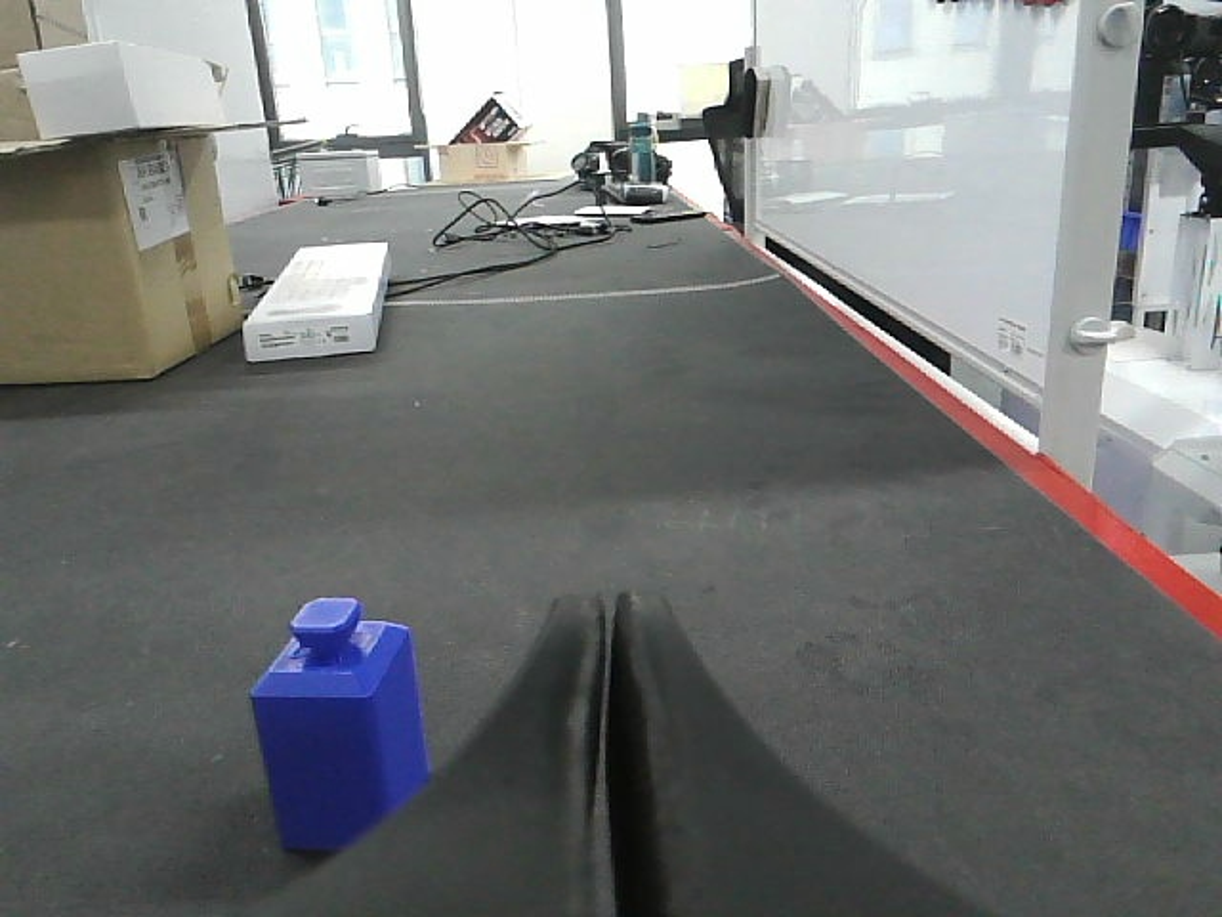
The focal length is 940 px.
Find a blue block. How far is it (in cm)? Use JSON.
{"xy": [337, 698], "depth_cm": 33.1}
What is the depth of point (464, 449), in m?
0.763
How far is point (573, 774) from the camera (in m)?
0.080
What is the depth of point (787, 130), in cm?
152.1
